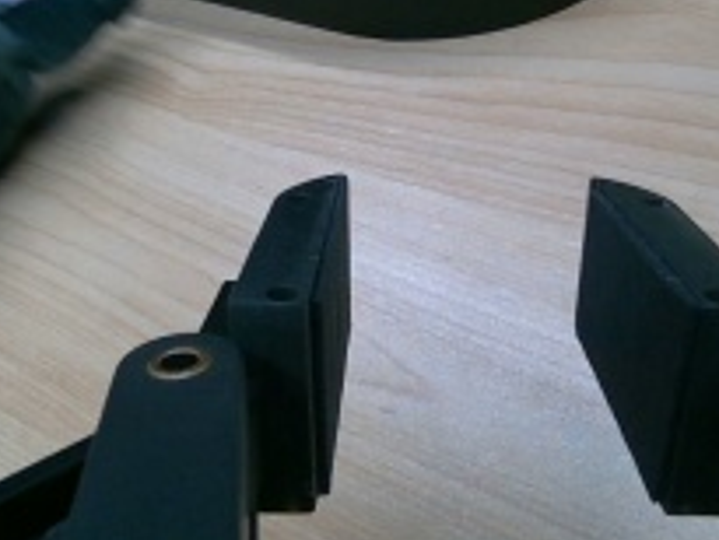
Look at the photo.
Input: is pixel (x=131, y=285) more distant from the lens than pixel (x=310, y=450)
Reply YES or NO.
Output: YES
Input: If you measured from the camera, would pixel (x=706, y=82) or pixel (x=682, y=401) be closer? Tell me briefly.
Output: Pixel (x=682, y=401), I think.
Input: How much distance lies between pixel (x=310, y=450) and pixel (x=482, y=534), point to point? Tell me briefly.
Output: Around 7.5 centimetres.
